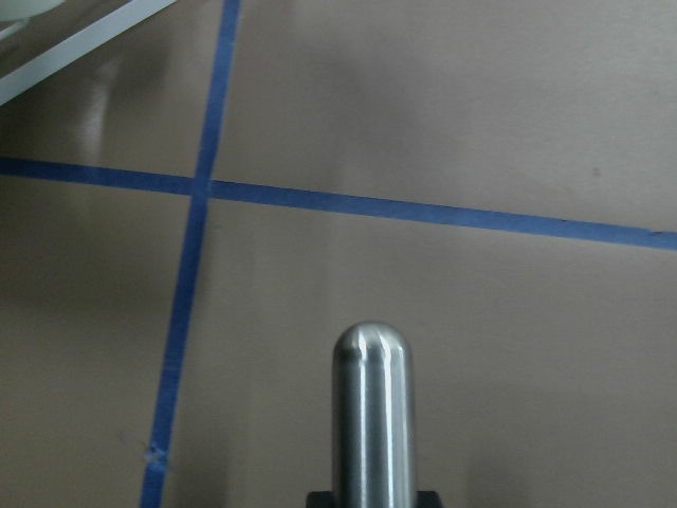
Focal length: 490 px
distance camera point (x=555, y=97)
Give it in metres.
About 0.266 m from the camera.
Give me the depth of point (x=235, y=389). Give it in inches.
9.3 in or so.
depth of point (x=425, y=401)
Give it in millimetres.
The depth is 237 mm.
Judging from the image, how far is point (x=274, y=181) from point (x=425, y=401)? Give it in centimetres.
About 13.4 cm.
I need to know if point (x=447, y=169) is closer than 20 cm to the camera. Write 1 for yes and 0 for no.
0
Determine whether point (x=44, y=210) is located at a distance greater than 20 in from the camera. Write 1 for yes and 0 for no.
0
